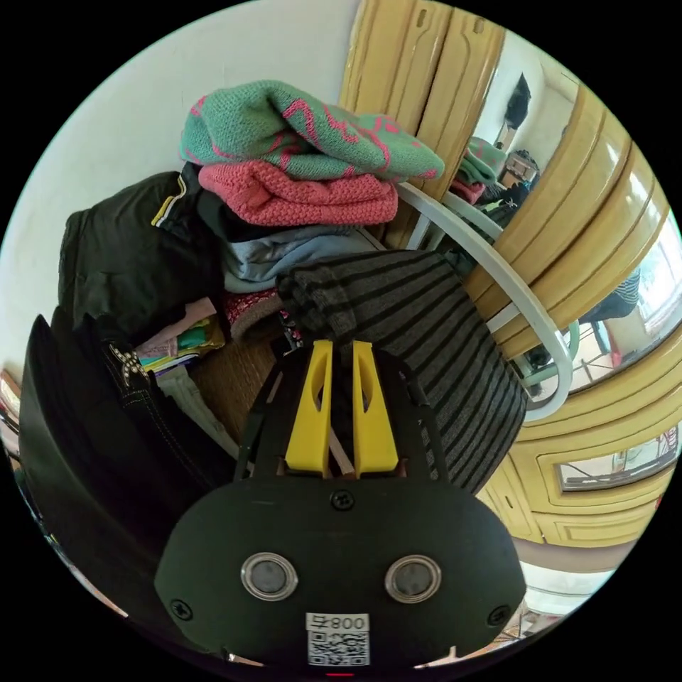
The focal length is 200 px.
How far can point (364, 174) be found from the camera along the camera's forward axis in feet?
0.625

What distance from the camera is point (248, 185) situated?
157mm

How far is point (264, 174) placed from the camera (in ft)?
0.512

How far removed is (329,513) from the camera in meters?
0.042

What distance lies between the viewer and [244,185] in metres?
0.154

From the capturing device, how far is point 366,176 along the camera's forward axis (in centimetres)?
19.1

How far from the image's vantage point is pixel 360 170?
182 mm
